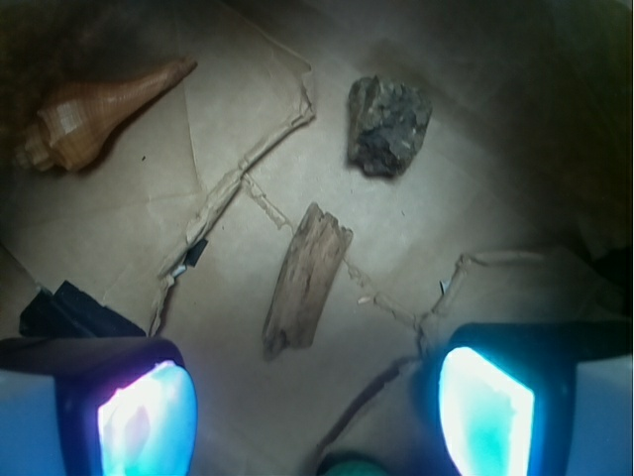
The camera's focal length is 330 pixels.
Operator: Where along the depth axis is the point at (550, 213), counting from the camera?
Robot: 13.7 cm
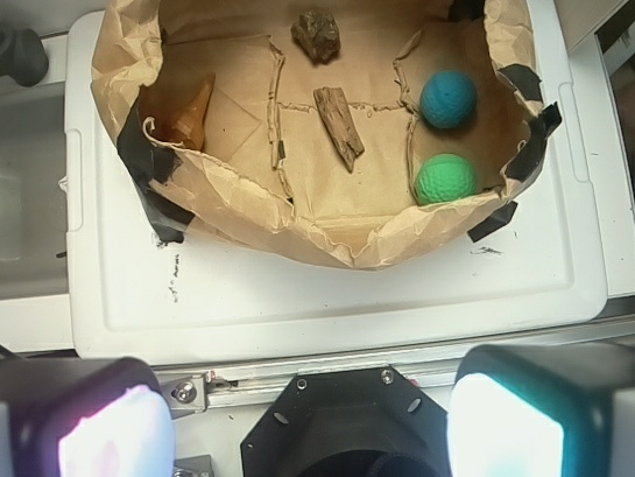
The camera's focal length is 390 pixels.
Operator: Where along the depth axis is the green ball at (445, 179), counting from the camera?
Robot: 25.8 cm
